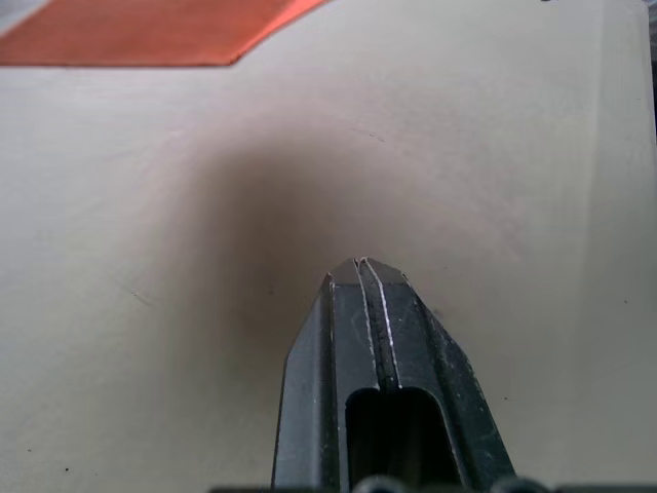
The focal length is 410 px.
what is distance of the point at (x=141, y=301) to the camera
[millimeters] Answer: 117 mm
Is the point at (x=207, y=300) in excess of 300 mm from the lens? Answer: No
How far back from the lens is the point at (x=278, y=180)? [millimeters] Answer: 157 mm
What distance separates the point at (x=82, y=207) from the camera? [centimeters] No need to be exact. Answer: 13 cm
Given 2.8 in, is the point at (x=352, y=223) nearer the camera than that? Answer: No
